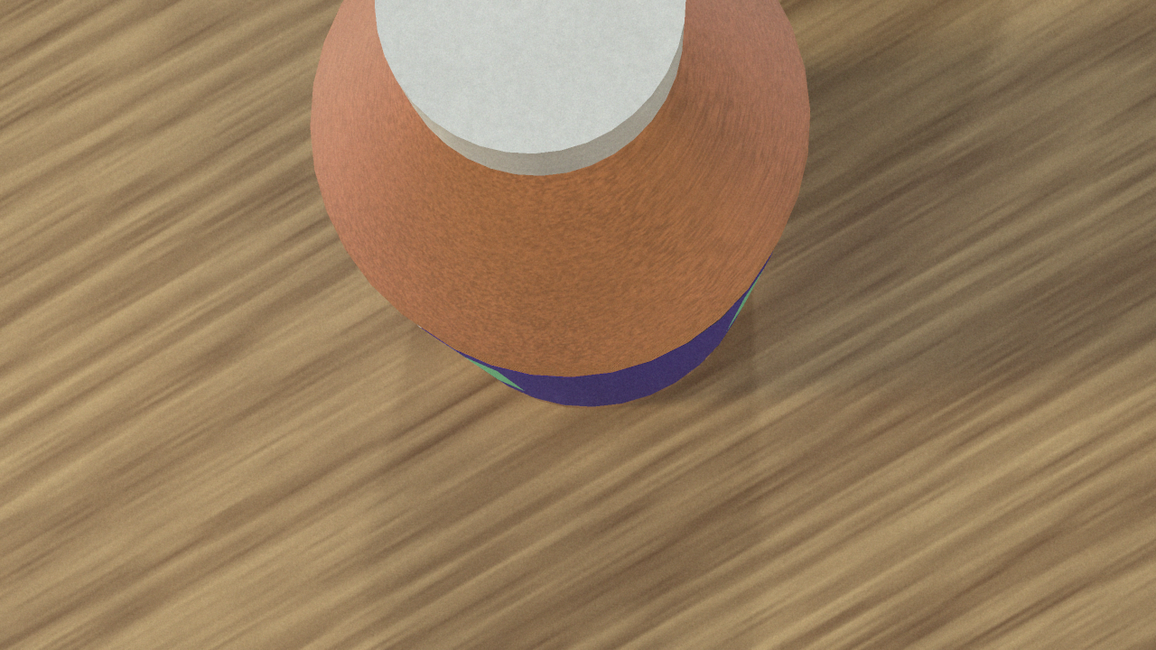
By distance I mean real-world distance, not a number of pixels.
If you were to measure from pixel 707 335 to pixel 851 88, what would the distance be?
12.0 cm

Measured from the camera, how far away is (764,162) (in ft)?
0.739

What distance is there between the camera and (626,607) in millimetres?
368

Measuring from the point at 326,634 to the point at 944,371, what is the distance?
0.133 meters

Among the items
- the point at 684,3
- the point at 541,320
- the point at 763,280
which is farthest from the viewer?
the point at 763,280

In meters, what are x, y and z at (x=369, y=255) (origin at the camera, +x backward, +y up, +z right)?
(-0.233, 0.009, -0.026)

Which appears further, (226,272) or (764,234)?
(226,272)

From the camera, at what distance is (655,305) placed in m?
0.227

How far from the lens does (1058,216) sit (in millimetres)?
371

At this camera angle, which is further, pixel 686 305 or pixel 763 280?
pixel 763 280

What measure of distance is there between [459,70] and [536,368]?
0.224 ft

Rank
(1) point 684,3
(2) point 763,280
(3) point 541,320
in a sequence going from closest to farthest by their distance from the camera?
(1) point 684,3 → (3) point 541,320 → (2) point 763,280

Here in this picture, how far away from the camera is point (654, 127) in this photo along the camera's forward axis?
20.1 centimetres

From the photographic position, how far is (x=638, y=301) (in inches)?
8.84

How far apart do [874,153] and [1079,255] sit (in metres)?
0.045

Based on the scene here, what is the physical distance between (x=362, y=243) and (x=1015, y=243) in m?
0.180

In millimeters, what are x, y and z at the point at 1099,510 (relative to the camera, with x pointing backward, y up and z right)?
(-366, -37, 103)

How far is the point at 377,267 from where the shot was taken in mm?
233

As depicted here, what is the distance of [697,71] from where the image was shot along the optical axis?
0.677ft

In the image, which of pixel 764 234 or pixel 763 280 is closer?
pixel 764 234

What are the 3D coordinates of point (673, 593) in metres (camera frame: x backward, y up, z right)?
(-0.367, -0.053, 0.019)

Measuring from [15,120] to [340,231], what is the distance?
17.0 centimetres

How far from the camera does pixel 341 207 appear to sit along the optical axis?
9.17 inches
